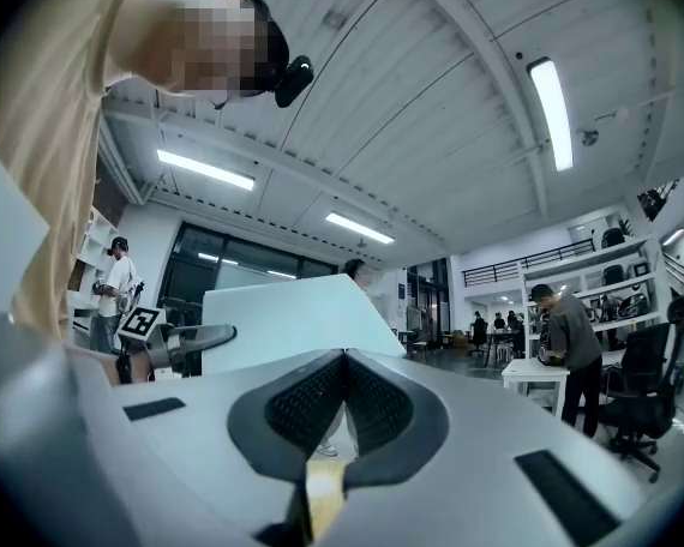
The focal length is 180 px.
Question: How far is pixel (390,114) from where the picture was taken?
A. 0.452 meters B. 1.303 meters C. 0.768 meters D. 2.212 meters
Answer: B

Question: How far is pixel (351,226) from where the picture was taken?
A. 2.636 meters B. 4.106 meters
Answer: A

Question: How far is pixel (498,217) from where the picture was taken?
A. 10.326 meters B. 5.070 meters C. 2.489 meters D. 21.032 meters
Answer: C

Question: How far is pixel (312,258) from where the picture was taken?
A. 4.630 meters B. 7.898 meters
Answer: A

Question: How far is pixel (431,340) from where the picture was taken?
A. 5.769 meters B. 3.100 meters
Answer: A

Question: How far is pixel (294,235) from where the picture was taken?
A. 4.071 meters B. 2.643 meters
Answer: A

